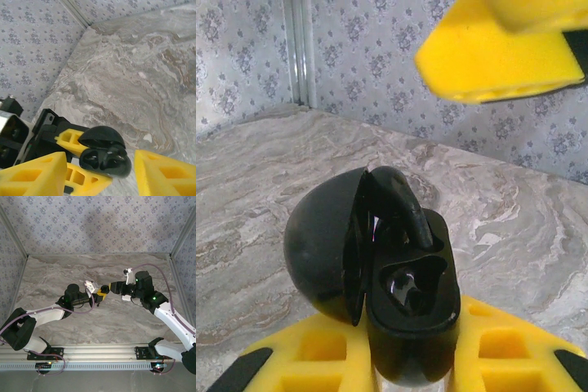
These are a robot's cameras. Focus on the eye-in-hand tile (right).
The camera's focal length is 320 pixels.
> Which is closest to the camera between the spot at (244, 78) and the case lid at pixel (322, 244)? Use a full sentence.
Of the spot at (244, 78) and the case lid at pixel (322, 244), the one in front from the camera's view is the case lid at pixel (322, 244).
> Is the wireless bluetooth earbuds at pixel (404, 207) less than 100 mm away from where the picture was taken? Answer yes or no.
Yes
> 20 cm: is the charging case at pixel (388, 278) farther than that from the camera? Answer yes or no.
No
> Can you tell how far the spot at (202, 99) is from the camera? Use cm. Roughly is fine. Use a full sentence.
The spot at (202, 99) is at a depth of 57 cm.
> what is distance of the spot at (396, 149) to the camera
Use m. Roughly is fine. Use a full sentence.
The spot at (396, 149) is at a depth of 0.59 m.
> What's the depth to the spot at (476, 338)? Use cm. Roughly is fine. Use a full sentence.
The distance from the camera to the spot at (476, 338) is 6 cm.
